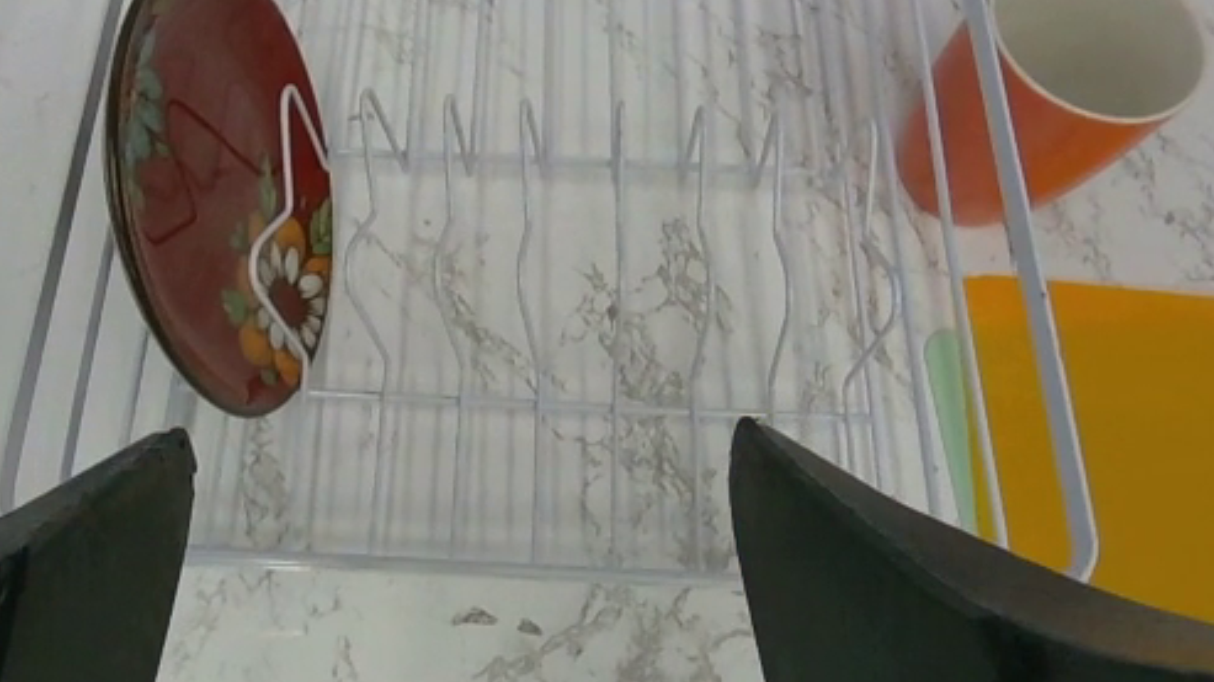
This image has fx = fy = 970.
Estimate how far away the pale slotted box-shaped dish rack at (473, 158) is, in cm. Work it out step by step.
Actual size ≈ 37.3 cm
Edges: (74, 157), (889, 161)
Size in the image = √((889 - 74)² + (161 - 157)²) = 815 px
Distance from the camera = focal length · actual size / size in the image = 970 · 37.3 / 815 = 44.4 cm
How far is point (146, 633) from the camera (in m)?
0.127
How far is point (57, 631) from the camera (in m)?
0.100
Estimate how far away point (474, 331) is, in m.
0.407
